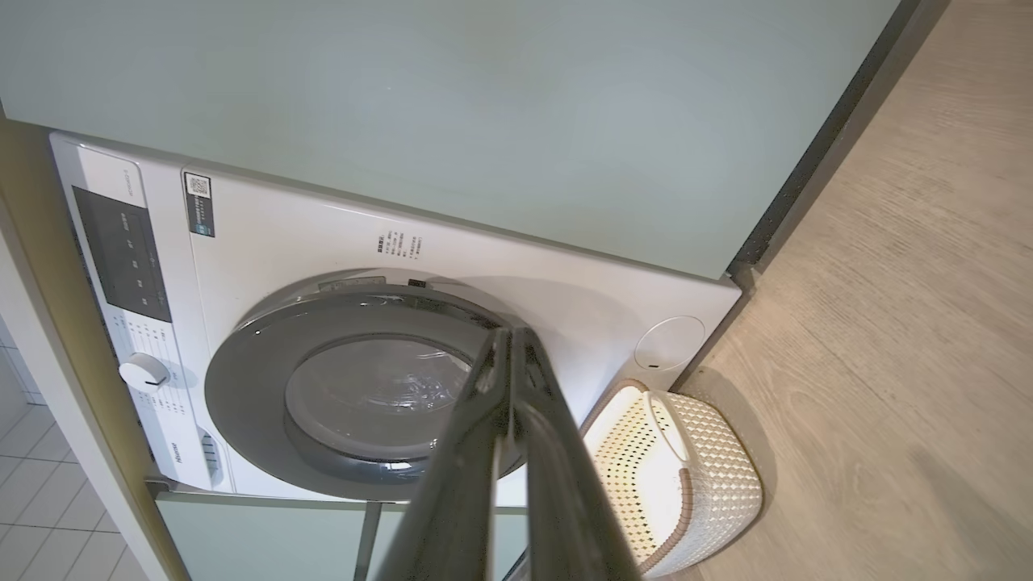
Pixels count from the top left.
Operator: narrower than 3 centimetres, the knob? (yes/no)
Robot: No
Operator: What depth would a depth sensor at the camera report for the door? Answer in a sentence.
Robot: The image puts the door at a depth of 51.3 centimetres.
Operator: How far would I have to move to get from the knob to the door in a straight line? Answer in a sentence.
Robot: The direct distance between the knob and the door works out to 11.6 centimetres.
